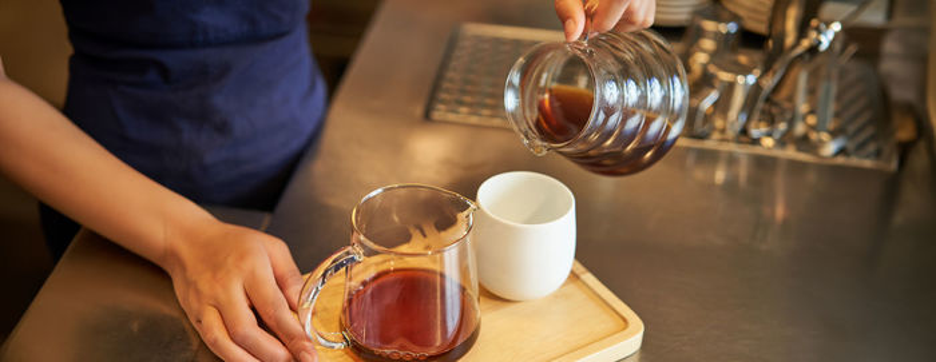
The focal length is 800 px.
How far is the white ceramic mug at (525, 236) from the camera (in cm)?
77.7
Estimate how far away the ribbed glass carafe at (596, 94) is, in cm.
81.4
